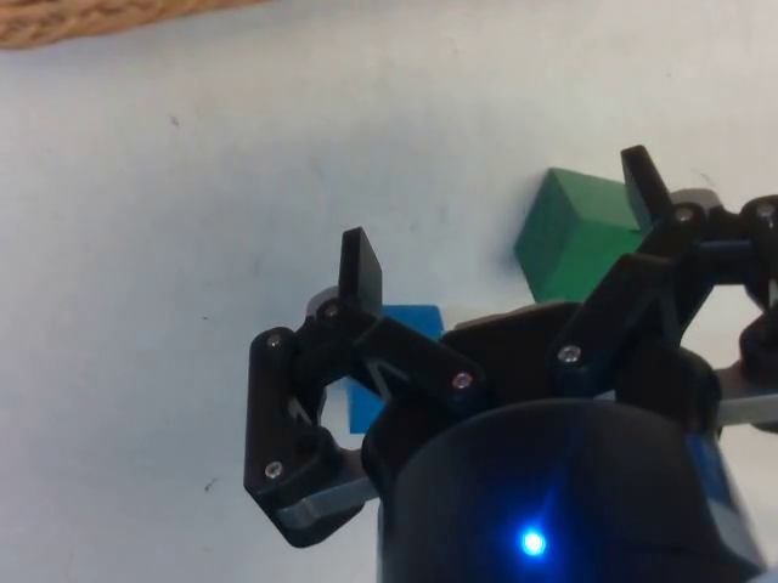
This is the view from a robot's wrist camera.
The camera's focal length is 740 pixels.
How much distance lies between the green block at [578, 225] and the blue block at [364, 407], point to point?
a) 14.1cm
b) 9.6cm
a
